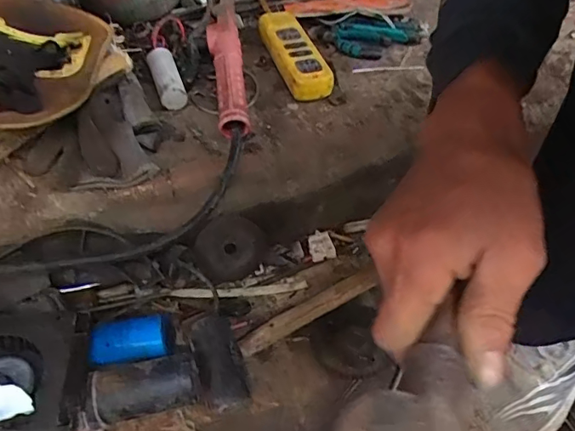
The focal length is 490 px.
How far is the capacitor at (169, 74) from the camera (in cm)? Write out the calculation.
Opposite edges: (156, 47), (178, 110)
Real size ≈ 9.0 cm
Size in pixels = √((178 - 156)² + (110 - 47)²) = 67 px
Distance from the camera = focal length · real size / size in pixels = 490 · 9.0 / 67 = 65.8 cm
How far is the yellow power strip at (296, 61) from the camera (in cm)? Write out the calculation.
Opposite edges: (271, 11), (320, 99)
Real size ≈ 14.2 cm
Size in pixels = √((320 - 271)² + (99 - 11)²) = 101 px
Distance from the camera = focal length · real size / size in pixels = 490 · 14.2 / 101 = 68.9 cm
